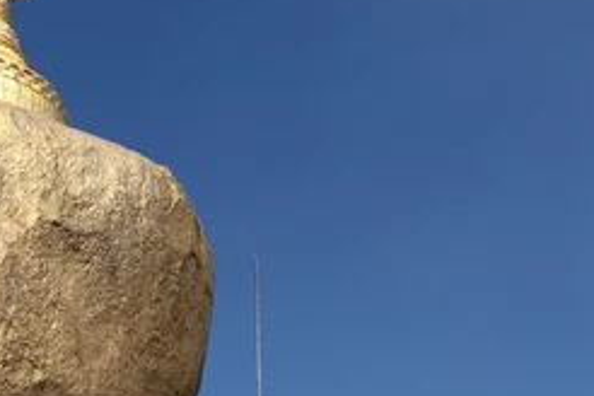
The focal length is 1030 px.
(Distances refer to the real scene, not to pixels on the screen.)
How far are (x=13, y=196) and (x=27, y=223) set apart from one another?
6.8 inches

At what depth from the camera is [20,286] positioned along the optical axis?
5560mm

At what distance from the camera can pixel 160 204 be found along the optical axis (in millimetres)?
6420

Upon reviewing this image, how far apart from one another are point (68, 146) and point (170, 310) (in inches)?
47.3

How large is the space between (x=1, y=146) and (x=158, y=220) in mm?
1092

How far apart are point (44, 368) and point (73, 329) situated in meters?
0.30

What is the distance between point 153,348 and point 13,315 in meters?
1.05

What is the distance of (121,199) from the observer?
20.2 ft

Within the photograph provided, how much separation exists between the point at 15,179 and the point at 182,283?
133cm

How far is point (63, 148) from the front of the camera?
607 cm

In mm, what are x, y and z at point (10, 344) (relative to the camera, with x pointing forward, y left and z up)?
(5448, 1558, -792)

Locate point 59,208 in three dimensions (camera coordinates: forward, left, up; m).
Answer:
(5.84, 1.37, -0.06)

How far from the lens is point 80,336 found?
19.0 ft

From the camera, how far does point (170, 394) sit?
21.1 ft

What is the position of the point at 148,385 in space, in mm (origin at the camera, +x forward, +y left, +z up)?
(6209, 908, -1147)

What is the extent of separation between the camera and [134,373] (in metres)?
6.10

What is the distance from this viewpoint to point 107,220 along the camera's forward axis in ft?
19.8

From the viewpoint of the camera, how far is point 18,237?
5621 mm
